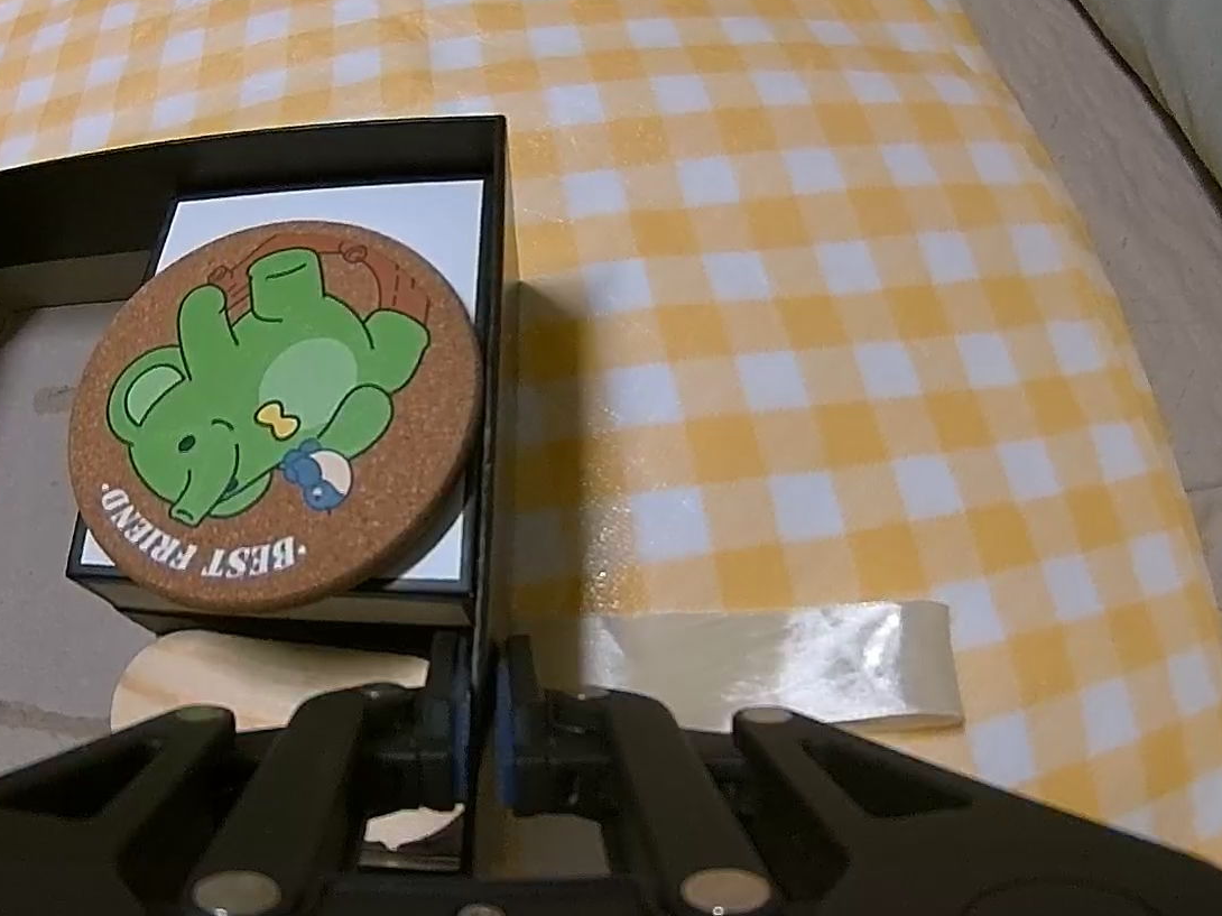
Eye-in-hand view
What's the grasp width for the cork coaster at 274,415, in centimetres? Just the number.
9.6

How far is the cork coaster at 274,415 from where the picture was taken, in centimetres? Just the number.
17.4

